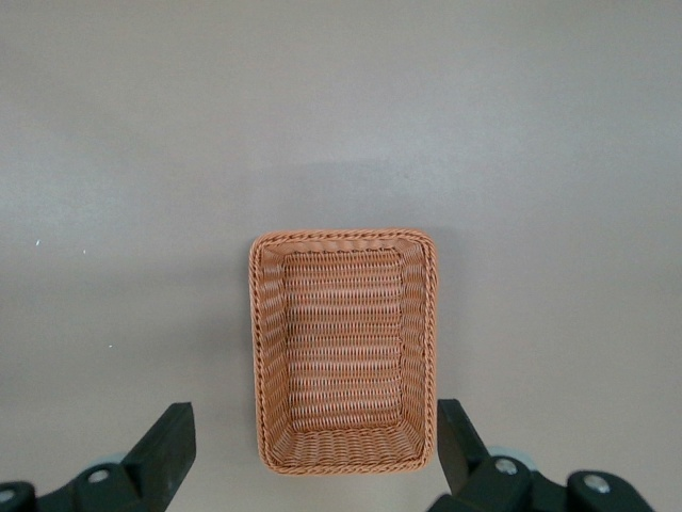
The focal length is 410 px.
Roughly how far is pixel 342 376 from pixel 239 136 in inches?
14.76

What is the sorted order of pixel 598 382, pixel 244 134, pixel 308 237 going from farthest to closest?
pixel 598 382 → pixel 244 134 → pixel 308 237

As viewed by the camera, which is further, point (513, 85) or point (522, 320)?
point (522, 320)

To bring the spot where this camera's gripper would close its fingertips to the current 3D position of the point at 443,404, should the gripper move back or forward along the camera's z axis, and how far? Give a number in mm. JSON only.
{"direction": "back", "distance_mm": 21}

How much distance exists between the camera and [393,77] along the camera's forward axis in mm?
561

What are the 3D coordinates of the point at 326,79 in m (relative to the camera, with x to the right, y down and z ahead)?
(-0.023, -0.243, 0.562)

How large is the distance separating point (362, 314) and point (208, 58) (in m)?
0.41

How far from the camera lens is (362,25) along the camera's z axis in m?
0.55

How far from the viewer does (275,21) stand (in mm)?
552

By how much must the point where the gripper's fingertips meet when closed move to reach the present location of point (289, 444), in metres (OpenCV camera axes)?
(-0.068, 0.212, 0.435)

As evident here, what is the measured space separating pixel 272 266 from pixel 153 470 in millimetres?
455

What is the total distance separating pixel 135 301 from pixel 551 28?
0.70 m

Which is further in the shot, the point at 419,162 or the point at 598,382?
the point at 598,382

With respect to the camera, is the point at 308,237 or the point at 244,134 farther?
the point at 244,134

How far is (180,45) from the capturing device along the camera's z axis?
0.56m

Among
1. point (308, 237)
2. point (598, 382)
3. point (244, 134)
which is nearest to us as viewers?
point (308, 237)

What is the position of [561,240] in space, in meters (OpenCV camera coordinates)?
(0.313, -0.025, 0.590)

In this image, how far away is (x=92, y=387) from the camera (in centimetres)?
61.8

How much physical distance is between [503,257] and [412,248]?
5.65 inches

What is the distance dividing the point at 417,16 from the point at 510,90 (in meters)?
0.16

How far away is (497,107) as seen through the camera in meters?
0.57

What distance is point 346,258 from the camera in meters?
0.59

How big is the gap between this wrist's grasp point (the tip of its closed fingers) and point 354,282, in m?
0.43

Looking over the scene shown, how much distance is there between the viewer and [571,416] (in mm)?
623

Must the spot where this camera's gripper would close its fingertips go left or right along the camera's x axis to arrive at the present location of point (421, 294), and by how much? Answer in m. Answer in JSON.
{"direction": "right", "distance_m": 0.115}

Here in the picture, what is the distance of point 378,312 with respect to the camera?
0.60 metres

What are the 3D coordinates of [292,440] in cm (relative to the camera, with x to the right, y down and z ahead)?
(-7.6, 27.0, 60.8)
